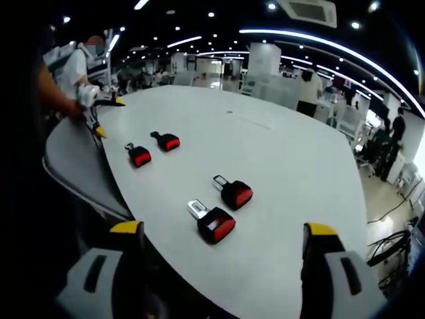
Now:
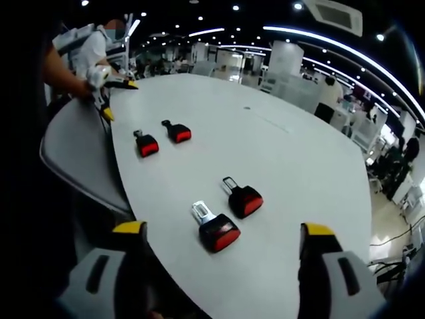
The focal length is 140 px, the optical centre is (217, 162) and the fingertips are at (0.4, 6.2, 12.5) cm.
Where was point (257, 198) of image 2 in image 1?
[247, 190]
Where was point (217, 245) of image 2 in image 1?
[216, 236]
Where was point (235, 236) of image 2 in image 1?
[231, 226]
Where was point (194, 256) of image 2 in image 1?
[195, 248]
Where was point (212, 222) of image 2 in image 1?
[208, 215]
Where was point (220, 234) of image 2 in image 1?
[217, 226]
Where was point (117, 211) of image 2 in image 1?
[118, 218]
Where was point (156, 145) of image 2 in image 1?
[148, 155]
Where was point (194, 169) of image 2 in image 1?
[185, 172]
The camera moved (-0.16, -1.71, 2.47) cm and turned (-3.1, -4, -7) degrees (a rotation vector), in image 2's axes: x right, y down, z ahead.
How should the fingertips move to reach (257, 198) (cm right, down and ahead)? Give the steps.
Same point in image 1: (247, 190)
Lens distortion: too large to triangulate
Depth by eye ≈ 22.7 cm
Right of the camera ≈ 6.8 cm
Down from the camera ≈ 6.1 cm
Offset = (right, down, depth) - fingertips = (6.8, 6.1, 22.7) - (0.4, 6.2, 12.5) = (6.4, -0.1, 10.2) cm
Between the fingers? no
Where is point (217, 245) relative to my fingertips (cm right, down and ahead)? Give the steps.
Same point in image 1: (216, 236)
Lens distortion: too large to triangulate
Depth by eye ≈ 16.9 cm
Right of the camera ≈ 0.0 cm
Down from the camera ≈ 11.4 cm
Offset = (right, down, depth) - fingertips = (0.0, 11.4, 16.9) - (0.4, 6.2, 12.5) = (-0.4, 5.2, 4.4) cm
Between the fingers? no
